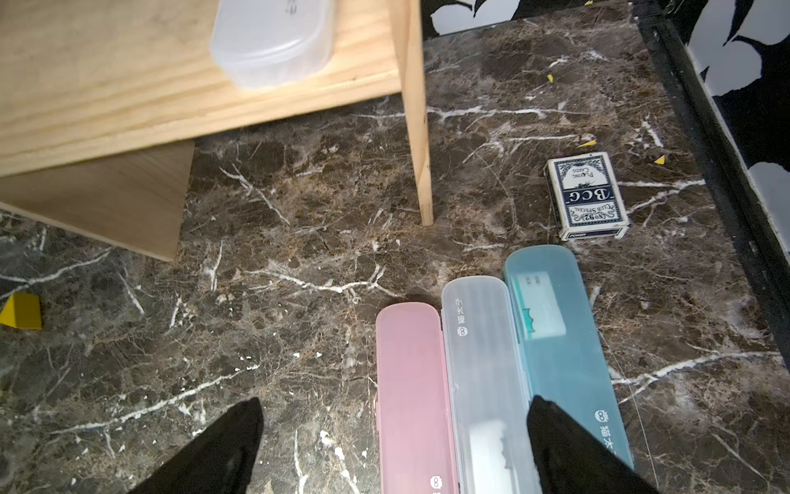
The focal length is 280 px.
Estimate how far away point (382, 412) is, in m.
0.295
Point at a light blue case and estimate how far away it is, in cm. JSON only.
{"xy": [563, 359], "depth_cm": 28.0}
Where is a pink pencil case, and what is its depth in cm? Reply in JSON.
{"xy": [412, 407], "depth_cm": 29.7}
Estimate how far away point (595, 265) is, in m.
0.314
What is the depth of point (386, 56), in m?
0.171
